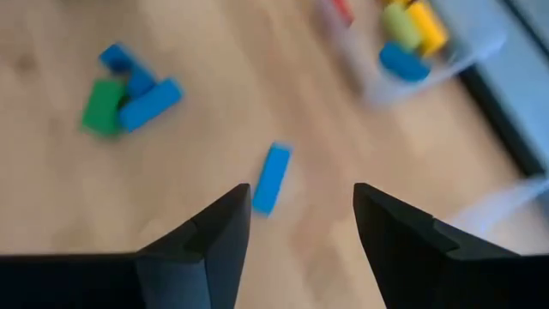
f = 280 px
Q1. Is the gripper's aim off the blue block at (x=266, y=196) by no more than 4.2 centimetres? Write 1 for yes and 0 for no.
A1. 0

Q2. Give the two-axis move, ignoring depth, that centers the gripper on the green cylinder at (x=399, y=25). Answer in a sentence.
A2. For a straight-on approach to the green cylinder at (x=399, y=25), shift the end effector 13.8 centimetres right and 8.3 centimetres up.

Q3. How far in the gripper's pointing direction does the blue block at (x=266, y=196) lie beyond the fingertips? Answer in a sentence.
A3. The axial distance from the jaws to the blue block at (x=266, y=196) is 17.0 centimetres.

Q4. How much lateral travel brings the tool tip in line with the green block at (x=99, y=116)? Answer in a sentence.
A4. The left/right displacement of the green block at (x=99, y=116) relative to the tool tip is 20.0 centimetres left.

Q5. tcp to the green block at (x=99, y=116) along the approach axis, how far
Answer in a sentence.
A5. Moving straight along its axis, the tool tip reaches the level of the green block at (x=99, y=116) after 19.8 centimetres.

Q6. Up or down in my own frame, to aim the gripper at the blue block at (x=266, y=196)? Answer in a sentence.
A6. In gripper coordinates, pointing straight at the blue block at (x=266, y=196) requires the gripper to move down.

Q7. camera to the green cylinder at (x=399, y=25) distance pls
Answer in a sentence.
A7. In camera coordinates, the green cylinder at (x=399, y=25) has a depth of 32.9 centimetres.

